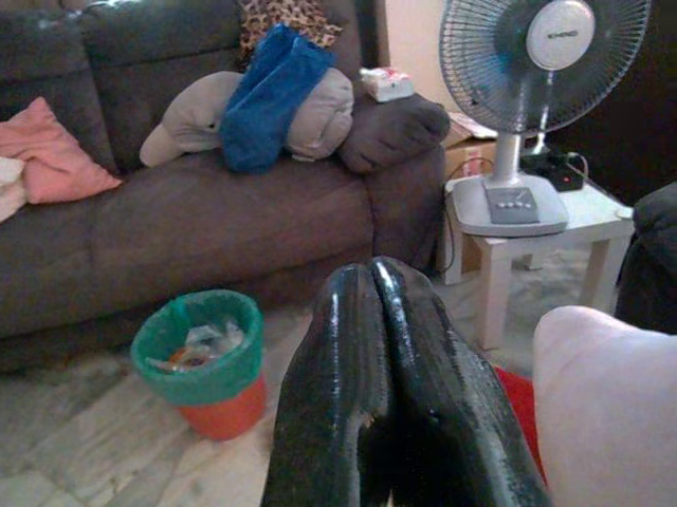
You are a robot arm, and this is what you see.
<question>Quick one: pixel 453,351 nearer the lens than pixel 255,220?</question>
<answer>yes</answer>
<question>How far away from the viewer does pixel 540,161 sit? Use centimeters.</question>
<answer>approximately 106.1 cm</answer>
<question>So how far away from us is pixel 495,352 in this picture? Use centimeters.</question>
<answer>approximately 101.5 cm</answer>
